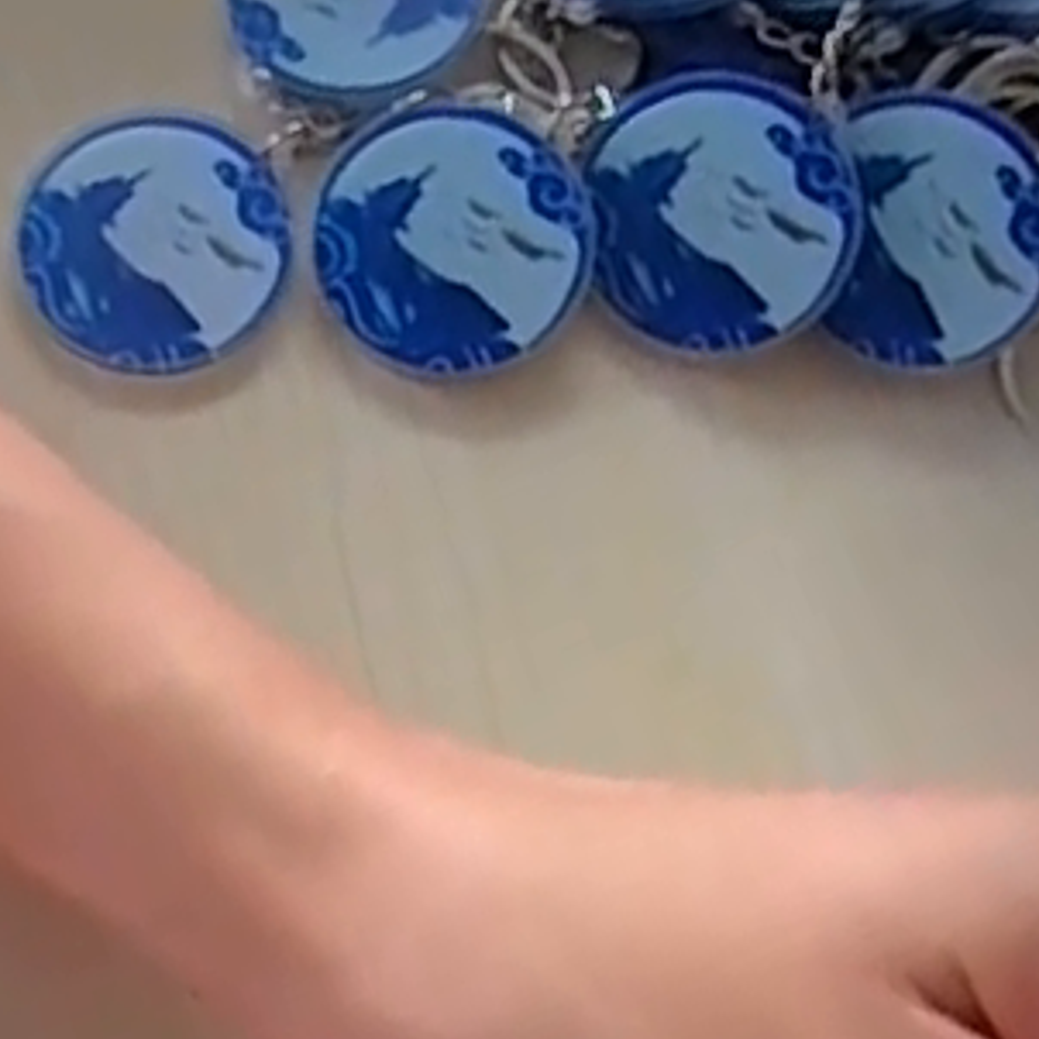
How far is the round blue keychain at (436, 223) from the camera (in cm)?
28.6
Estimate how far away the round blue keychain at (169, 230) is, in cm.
28.8
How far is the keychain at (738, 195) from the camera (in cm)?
28.6
